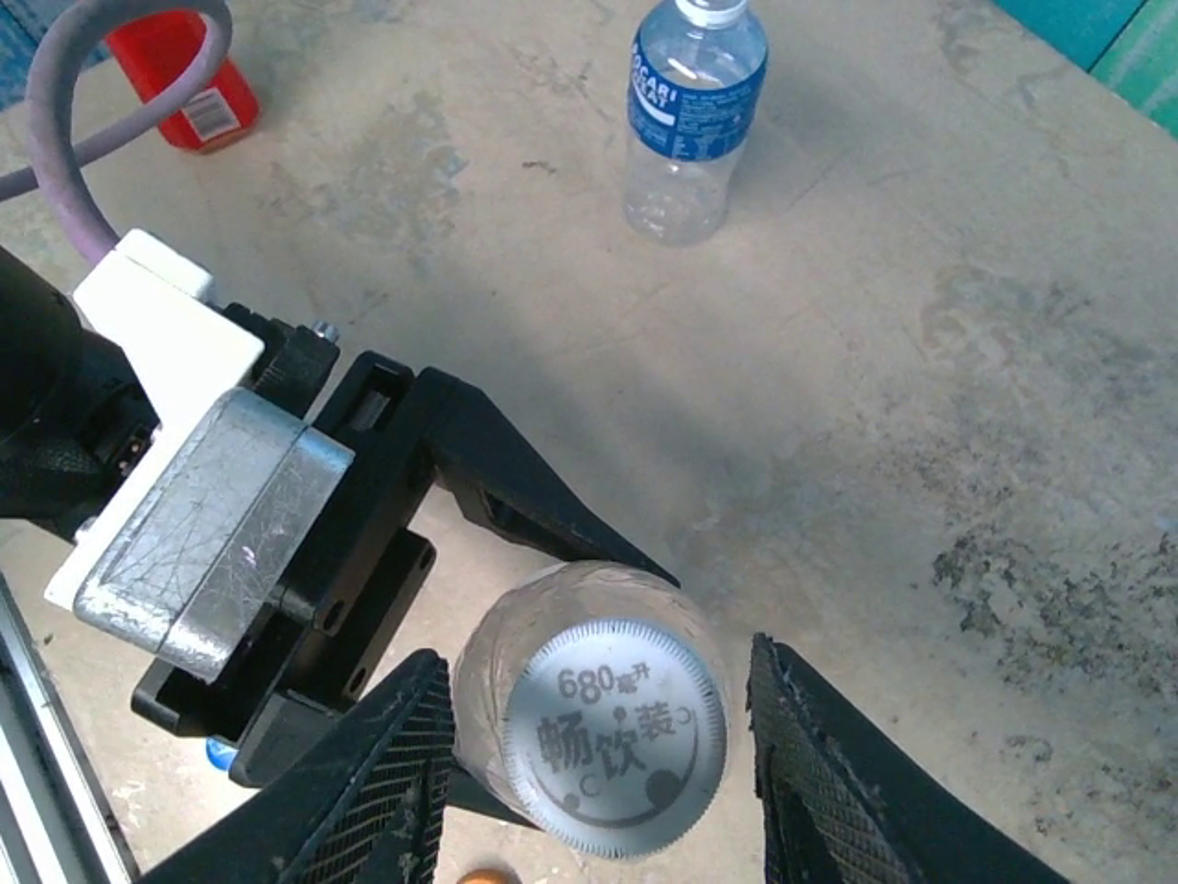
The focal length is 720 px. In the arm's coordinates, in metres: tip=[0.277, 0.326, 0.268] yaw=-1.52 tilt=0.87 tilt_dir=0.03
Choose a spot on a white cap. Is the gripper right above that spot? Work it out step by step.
White cap: pixel (617, 735)
Going straight down, the gripper lands at: (600, 684)
Gap right in the picture: about 0.003 m
Gap up in the picture: about -0.006 m
Picture right, in the arm's axes = (cos(yaw), sin(yaw)) = (cos(-1.52), sin(-1.52)) = (0.051, -0.999)
Picture up, in the arm's axes = (-sin(yaw), cos(yaw)) = (0.999, 0.051)
Move = gap right * picture right + gap up * picture up = 0.003 * (0.051, -0.999) + (-0.006) * (0.999, 0.051) = (-0.006, -0.003) m
Goal = tip + move = (0.277, 0.326) + (-0.006, -0.003) = (0.271, 0.323) m
Length of the move = sqrt((-0.006)^2 + (-0.003)^2) = 0.007 m
Lined up (within 0.02 m)? 0.007 < 0.02, so yes
